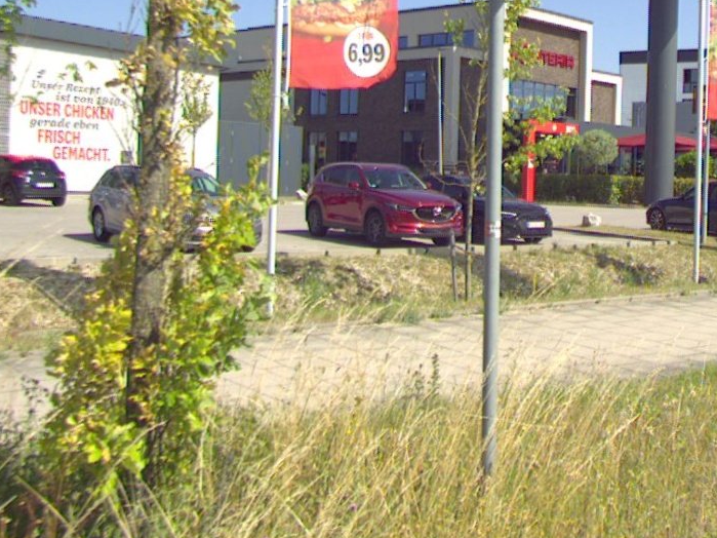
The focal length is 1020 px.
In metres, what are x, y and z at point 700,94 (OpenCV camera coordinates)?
(5.52, -2.68, 15.77)

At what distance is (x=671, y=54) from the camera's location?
39.3 m

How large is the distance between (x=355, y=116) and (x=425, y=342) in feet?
149

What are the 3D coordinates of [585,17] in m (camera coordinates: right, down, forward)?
(12.53, -13.27, 54.41)

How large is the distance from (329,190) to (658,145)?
21.6 meters

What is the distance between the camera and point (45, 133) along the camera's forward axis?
37.9m

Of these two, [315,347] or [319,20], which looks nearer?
[315,347]

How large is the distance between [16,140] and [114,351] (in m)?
31.5

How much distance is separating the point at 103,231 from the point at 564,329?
1316 cm

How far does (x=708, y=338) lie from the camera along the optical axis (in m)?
8.61

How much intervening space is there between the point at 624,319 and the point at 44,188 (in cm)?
2511

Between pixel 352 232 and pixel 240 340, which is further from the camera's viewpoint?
pixel 352 232

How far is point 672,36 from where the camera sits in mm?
39317

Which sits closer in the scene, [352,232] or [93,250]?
[93,250]

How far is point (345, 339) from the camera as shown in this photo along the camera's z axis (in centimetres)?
834

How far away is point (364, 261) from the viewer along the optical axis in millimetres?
18398

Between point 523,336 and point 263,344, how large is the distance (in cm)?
221

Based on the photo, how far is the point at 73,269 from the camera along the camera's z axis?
16414mm

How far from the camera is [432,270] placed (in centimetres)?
1845

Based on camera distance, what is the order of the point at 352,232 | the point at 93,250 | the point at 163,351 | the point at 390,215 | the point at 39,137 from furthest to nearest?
the point at 39,137, the point at 352,232, the point at 390,215, the point at 93,250, the point at 163,351

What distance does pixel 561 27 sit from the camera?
53637mm

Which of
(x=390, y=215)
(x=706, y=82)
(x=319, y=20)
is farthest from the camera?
(x=390, y=215)

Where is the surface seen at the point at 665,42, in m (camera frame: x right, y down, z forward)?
(12.34, -8.73, 39.31)
